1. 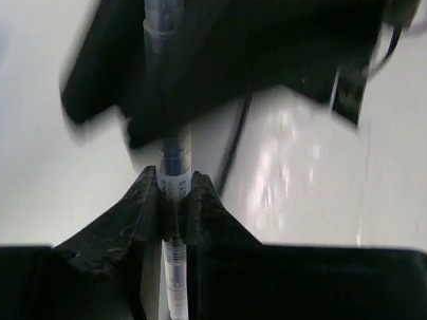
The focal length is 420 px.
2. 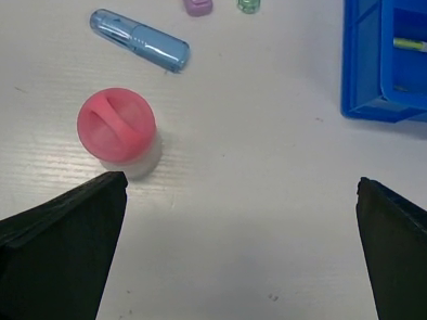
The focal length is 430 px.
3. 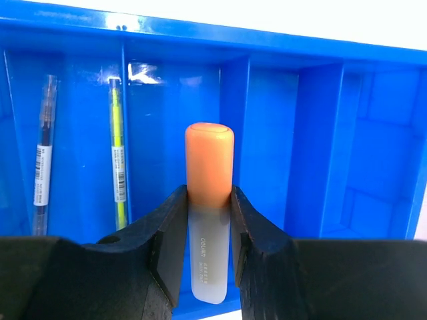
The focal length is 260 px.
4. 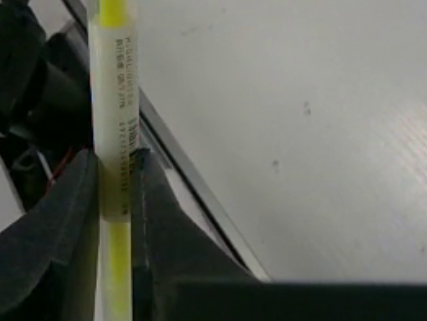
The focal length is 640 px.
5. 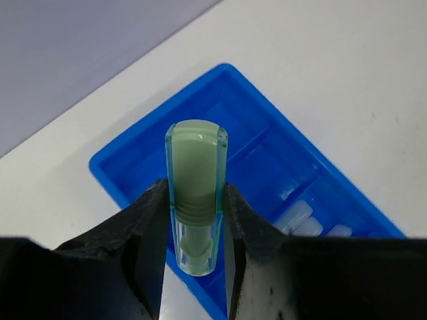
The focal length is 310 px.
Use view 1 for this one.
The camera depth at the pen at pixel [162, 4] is 8.8 cm.
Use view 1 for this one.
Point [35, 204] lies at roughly 35.6 cm from the camera.
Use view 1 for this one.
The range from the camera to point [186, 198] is 11.9 cm.
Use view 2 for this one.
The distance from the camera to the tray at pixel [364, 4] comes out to 34.6 cm.
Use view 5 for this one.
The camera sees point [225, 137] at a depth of 13.5 cm.
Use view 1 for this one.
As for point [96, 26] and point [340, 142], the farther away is point [340, 142].
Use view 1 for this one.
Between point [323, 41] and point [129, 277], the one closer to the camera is point [129, 277].
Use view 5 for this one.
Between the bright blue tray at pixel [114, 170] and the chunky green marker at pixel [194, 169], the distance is 24.5 cm.
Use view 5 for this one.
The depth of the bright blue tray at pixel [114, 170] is 35.9 cm.
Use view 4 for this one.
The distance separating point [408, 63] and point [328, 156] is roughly 7.3 cm.
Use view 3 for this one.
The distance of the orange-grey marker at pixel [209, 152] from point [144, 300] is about 6.9 cm.
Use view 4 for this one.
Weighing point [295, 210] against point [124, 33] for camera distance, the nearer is point [124, 33].
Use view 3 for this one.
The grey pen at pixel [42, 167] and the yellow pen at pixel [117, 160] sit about 5.4 cm from each other.
